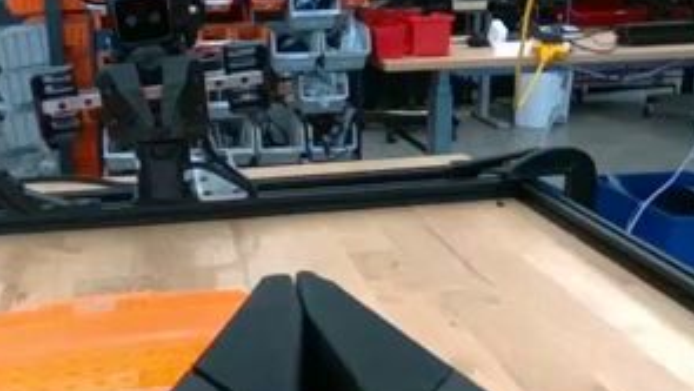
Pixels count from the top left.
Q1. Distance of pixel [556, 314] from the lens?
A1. 57.1 centimeters

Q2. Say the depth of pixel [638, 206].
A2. 276.1 centimeters

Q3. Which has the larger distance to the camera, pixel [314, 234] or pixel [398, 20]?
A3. Pixel [398, 20]

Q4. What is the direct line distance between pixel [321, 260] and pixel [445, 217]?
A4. 16.3 centimeters

